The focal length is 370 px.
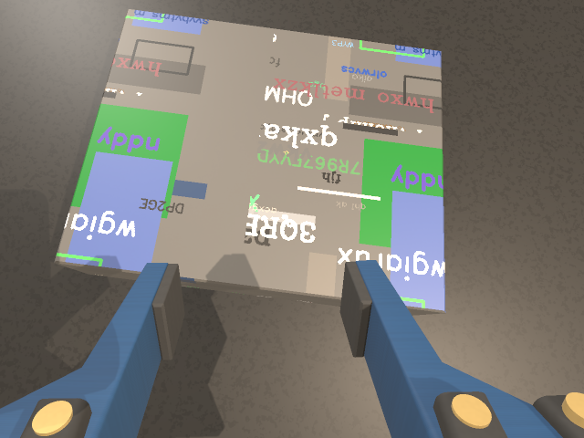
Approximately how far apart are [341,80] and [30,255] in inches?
6.46

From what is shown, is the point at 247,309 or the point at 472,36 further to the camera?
the point at 472,36

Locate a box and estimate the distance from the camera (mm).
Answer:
[264, 162], 153 mm

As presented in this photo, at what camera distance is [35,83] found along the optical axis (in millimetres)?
186

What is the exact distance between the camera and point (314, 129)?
0.160 metres

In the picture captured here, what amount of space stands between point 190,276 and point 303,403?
2.96 inches

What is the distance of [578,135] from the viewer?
8.42 inches

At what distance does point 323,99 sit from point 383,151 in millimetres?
35

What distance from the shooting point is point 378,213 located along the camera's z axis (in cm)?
15.2

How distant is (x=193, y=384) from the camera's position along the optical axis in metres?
0.155

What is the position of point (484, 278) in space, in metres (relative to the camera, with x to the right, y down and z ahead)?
(0.092, 0.029, 0.184)

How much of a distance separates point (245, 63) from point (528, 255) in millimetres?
165

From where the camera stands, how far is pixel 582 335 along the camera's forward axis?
0.182m

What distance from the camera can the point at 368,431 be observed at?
0.159 meters

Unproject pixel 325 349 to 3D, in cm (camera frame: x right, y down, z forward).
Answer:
(1.4, 5.8, 16.6)

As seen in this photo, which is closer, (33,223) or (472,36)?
(33,223)

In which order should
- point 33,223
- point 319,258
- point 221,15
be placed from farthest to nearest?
point 221,15 → point 33,223 → point 319,258

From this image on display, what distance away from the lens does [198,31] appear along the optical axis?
168mm
